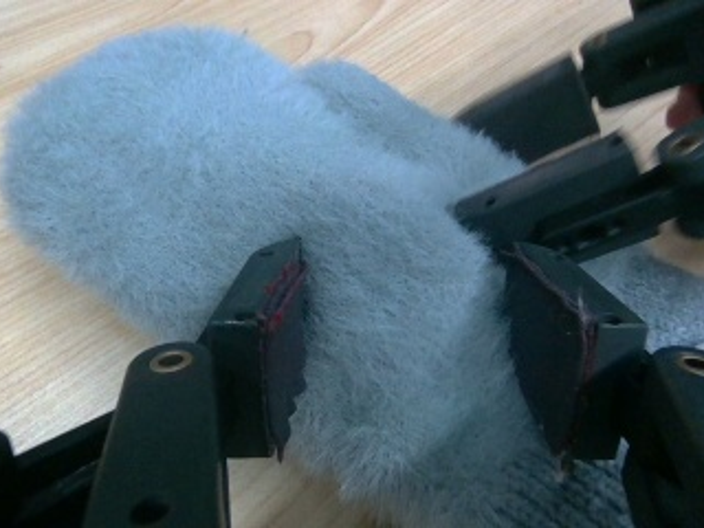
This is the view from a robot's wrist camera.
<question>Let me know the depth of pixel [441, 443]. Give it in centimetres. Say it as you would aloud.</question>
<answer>Eight centimetres.</answer>
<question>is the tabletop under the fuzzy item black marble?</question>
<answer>No, it's light wood grain.</answer>
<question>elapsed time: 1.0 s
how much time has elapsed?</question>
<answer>1.0 s has elapsed.</answer>
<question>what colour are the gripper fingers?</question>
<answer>The gripper fingers are black.</answer>
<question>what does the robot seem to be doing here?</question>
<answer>Gripping a fuzzy mitten.</answer>
